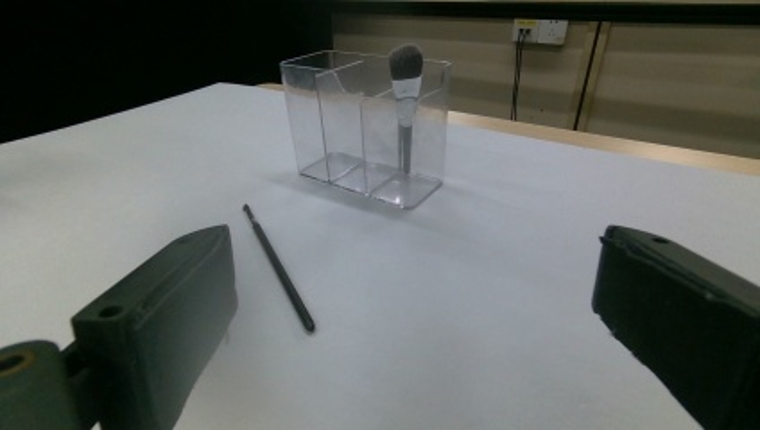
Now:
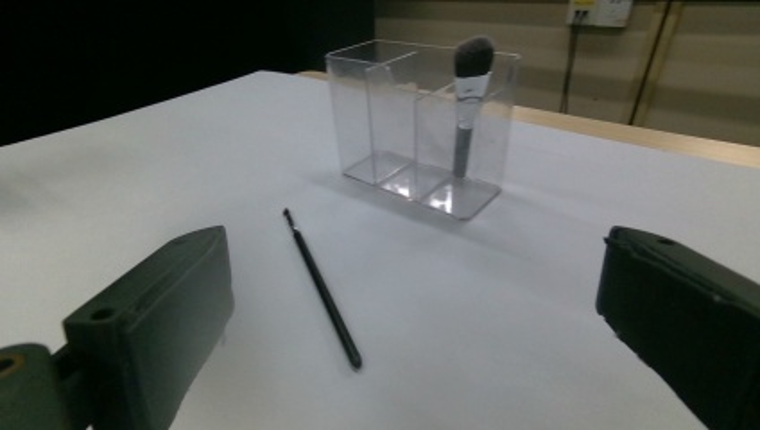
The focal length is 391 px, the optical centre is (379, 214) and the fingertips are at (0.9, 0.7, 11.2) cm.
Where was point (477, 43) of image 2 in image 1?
[407, 50]
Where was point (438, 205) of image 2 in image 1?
[386, 197]
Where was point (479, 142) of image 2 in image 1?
[418, 139]
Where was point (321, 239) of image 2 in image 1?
[279, 229]
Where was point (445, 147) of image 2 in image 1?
[391, 147]
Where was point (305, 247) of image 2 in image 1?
[264, 236]
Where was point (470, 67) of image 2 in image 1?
[403, 70]
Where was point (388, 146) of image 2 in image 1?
[340, 147]
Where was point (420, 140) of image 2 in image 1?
[367, 140]
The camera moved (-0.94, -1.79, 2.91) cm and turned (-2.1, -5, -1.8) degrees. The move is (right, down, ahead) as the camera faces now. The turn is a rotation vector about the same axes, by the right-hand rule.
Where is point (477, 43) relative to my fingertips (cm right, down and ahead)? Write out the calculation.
In image 1: (407, 50)
Lens distortion: small
With the camera's turn undone = (407, 50) rotated by (2.1, 5, 1.8) degrees = (448, 33)
Shift in x = 448 − 477 = -29 px
Pixels from centre = 448 − 379 = 69 px
Depth = (focal length × move right − pixels from centre × move ahead) ÷ shift = (391 × (-0.94) − 69 × 2.91) ÷ (-29) = (-367.54 − 200.79) ÷ (-29) = -568.33 ÷ (-29) = 19.6 cm
Right of the camera = (x − centre x) × depth ÷ focal length = (477 − 379) × 19.6 ÷ 391 = 4.9 cm
Down from the camera = (y − centre y) × depth ÷ focal length = (43 − 214) × 19.6 ÷ 391 = -8.6 cm
From the fingertips = (right, down, depth) − fingertips = (4.9, -8.6, 19.6) − (0.9, 0.7, 11.2) = (4.0, -9.3, 8.4) cm
Between the fingers? no
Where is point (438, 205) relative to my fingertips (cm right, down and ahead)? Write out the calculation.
In image 1: (386, 197)
Lens distortion: small
With the camera's turn undone = (386, 197) rotated by (2.1, 5, 1.8) degrees = (421, 183)
Shift in y = 183 − 205 = -22 px
Pixels from centre = 183 − 214 = -31 px
Depth = (focal length × move down − pixels from centre × move ahead) ÷ shift = (391 × (-1.79) − (-31) × 2.91) ÷ (-22) = (-699.89 − (-90.21)) ÷ (-22) = -609.68 ÷ (-22) = 27.7 cm
Right of the camera = (x − centre x) × depth ÷ focal length = (438 − 379) × 27.7 ÷ 391 = 4.2 cm
Down from the camera = (y − centre y) × depth ÷ focal length = (205 − 214) × 27.7 ÷ 391 = -0.6 cm
From the fingertips = (right, down, depth) − fingertips = (4.2, -0.6, 27.7) − (0.9, 0.7, 11.2) = (3.3, -1.3, 16.5) cm
Between the fingers? no
